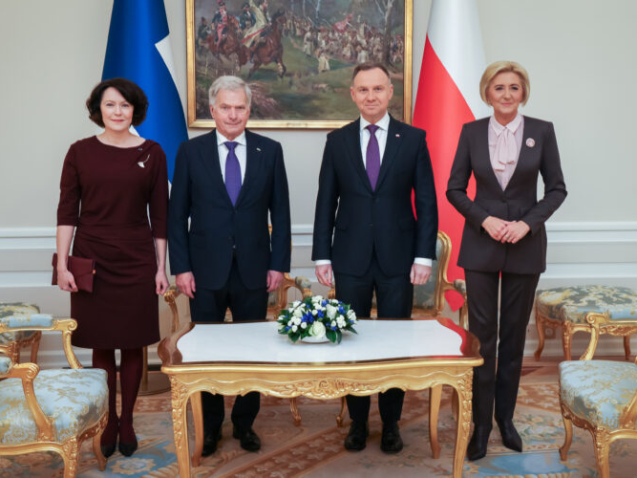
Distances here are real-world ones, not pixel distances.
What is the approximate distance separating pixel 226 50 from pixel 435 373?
290cm

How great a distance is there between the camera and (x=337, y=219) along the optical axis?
303cm

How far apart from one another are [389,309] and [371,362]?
0.76 m

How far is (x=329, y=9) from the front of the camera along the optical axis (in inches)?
174

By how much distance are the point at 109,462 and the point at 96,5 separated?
3.00m

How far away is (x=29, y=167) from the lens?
435 centimetres

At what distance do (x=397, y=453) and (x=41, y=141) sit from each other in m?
3.11

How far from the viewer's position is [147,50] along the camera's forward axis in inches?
157

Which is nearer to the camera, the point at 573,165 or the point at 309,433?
the point at 309,433

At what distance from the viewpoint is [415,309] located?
417 cm

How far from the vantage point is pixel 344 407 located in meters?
3.41

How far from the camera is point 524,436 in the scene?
3218mm

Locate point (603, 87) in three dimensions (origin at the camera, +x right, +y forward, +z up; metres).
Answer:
(2.04, 4.65, 1.08)

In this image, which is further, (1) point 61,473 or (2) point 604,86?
(2) point 604,86

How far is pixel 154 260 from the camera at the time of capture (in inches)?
116

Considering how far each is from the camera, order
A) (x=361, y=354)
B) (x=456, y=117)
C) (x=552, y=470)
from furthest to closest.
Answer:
(x=456, y=117) → (x=552, y=470) → (x=361, y=354)

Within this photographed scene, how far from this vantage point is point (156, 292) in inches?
118

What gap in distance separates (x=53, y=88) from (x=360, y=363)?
10.5ft

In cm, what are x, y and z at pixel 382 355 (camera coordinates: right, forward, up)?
(23, 236, -43)

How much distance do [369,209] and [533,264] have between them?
77cm

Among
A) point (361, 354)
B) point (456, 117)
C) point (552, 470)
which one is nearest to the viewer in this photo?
point (361, 354)

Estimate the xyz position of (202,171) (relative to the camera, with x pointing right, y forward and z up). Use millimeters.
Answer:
(-525, 2900, 306)

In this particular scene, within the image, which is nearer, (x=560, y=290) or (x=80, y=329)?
(x=80, y=329)
